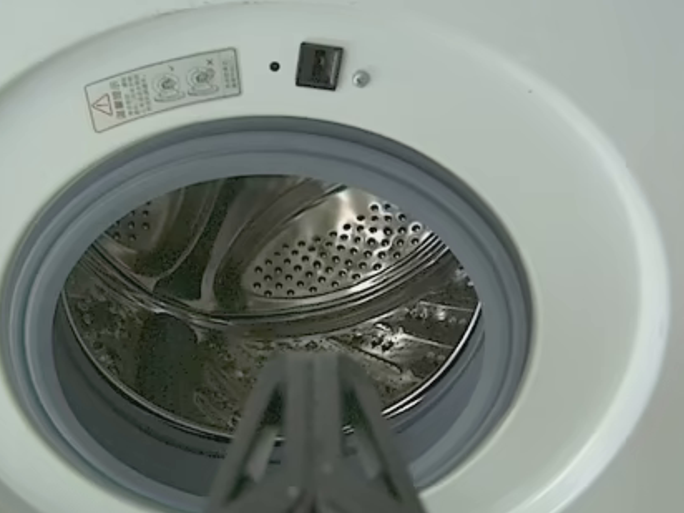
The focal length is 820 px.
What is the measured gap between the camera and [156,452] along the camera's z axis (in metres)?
0.64

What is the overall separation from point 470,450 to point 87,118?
355 millimetres

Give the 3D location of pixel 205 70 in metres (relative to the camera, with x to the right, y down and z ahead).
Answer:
(-0.072, -0.095, 0.430)

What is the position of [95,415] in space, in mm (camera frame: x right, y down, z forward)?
(-183, 118, 592)

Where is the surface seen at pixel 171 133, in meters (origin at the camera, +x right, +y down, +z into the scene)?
(-0.094, -0.066, 0.454)

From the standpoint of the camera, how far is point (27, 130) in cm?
43.8

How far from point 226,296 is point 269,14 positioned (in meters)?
0.59

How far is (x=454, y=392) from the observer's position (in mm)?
612

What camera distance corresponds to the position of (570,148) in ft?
1.53

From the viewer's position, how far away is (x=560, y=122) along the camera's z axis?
18.06 inches

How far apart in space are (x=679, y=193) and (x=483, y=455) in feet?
0.79

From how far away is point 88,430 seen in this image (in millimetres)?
576

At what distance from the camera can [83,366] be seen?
58.0 cm

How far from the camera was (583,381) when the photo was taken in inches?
22.24

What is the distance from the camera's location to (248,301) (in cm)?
98.1

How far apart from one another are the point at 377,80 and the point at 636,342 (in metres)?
0.25
